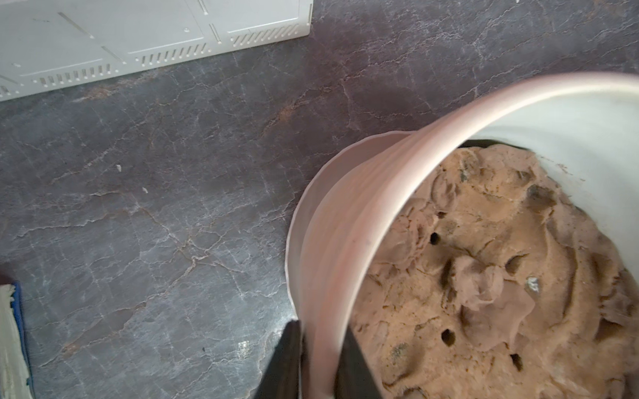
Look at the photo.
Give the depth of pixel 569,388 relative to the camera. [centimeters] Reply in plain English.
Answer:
Pixel 569,388 appears at a camera distance of 14.4cm.
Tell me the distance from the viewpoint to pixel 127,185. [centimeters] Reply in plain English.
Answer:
Pixel 127,185 sits 22.5cm from the camera.
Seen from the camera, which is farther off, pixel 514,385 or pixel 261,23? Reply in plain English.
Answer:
Depth comparison of pixel 514,385 and pixel 261,23: the farther is pixel 261,23.
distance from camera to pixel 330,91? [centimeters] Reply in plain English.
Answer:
The range from the camera to pixel 330,91 is 24.4cm.
